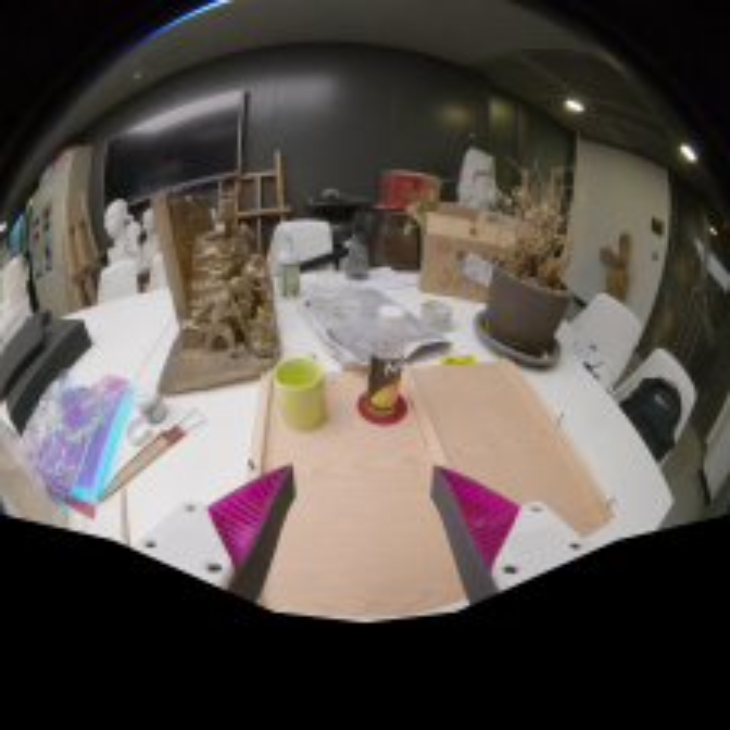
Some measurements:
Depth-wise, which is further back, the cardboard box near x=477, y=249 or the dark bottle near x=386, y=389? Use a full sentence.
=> Out of the cardboard box near x=477, y=249 and the dark bottle near x=386, y=389, the one further from the camera is the cardboard box.
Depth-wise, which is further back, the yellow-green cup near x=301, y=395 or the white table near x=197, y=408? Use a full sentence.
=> Out of the yellow-green cup near x=301, y=395 and the white table near x=197, y=408, the one further from the camera is the white table.
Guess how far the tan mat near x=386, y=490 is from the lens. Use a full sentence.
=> From where the picture was taken, the tan mat near x=386, y=490 is about 37.4 centimetres away.
